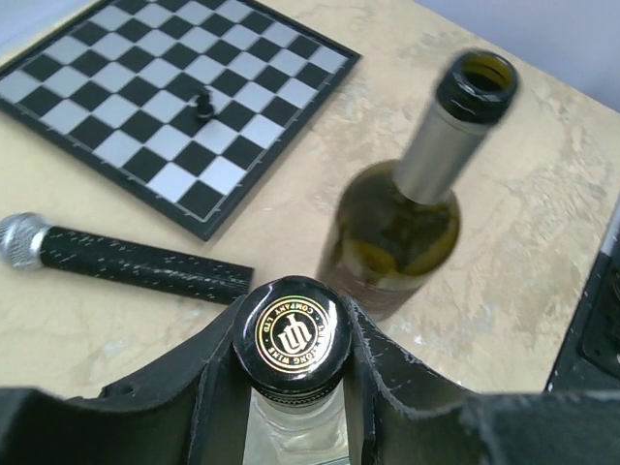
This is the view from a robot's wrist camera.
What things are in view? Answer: A chessboard with a small black piece, a microphone, an open bottle, a capped bottle and black gripper fingers.
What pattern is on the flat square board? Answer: It has a checkered pattern of black and white squares.
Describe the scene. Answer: A black gripper is at the capped top of a clear bottle on a beige, marbled surface. An open dark green bottle stands just behind it, and a black microphone with a silver head lies to the left. Farther back is a checkered board with a single small black piece on it.
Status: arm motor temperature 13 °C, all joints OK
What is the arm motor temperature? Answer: 13 °C
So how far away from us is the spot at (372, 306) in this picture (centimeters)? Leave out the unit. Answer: 27.4
